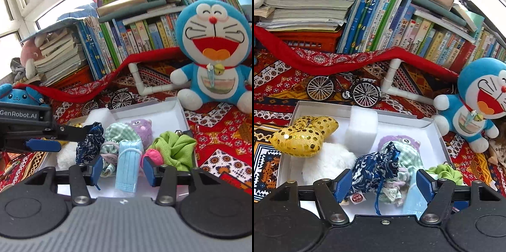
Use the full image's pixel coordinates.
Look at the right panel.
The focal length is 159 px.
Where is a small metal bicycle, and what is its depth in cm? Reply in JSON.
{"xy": [344, 89], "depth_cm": 35.5}
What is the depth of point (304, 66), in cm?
29.3
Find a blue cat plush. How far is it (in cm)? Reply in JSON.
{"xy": [482, 101], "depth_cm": 30.7}
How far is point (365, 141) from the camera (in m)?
0.24
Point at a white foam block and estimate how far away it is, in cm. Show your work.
Position in the image: (362, 127)
Edge pixels: (347, 128), (376, 135)
Apparent size = √((376 - 347)² + (135 - 128)²) = 30 px
Real size ≈ 4.5 cm
Depth = focal length · real size / apparent size = 159 · 4.5 / 30 = 23.9 cm
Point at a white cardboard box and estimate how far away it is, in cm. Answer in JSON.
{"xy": [295, 169], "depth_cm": 21.4}
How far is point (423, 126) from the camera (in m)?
0.37
